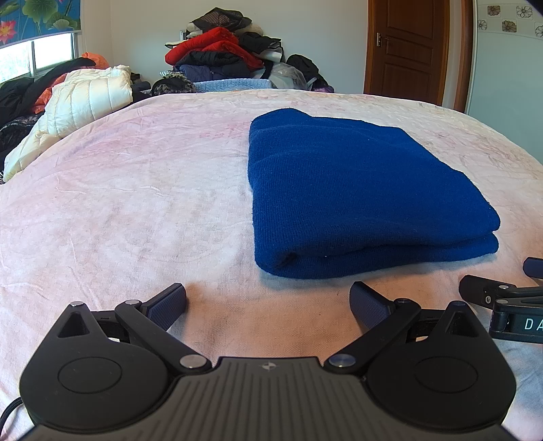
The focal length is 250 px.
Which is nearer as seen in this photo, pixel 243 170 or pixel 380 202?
pixel 380 202

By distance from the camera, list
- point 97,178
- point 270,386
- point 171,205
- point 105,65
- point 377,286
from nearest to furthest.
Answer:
point 270,386 → point 377,286 → point 171,205 → point 97,178 → point 105,65

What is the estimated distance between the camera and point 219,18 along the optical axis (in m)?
1.38

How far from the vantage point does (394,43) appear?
166.0cm

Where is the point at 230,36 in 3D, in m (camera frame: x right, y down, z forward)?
(-0.266, -1.290, 1.383)

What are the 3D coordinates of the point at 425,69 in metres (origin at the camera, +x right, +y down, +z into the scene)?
(1.496, -1.472, 1.740)

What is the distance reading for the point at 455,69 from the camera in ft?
5.17

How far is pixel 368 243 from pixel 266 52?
195.1cm

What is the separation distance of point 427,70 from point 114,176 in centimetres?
265.7

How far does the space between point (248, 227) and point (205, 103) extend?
44.9 centimetres

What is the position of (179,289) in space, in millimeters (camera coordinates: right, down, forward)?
(-51, 37, 136)

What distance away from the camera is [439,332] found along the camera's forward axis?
0.06m

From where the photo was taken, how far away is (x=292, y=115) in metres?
0.34

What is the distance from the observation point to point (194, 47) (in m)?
1.40

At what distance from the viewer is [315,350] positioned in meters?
0.12

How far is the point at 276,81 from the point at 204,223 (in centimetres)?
181.7

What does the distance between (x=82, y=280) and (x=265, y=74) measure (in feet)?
6.32

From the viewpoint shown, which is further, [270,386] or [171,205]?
[171,205]

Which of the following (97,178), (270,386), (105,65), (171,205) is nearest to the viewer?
(270,386)

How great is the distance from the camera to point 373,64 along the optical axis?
72.17 inches

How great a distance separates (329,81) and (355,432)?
2.46m

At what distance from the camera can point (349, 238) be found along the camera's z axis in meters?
0.15

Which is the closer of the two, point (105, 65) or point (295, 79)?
point (105, 65)
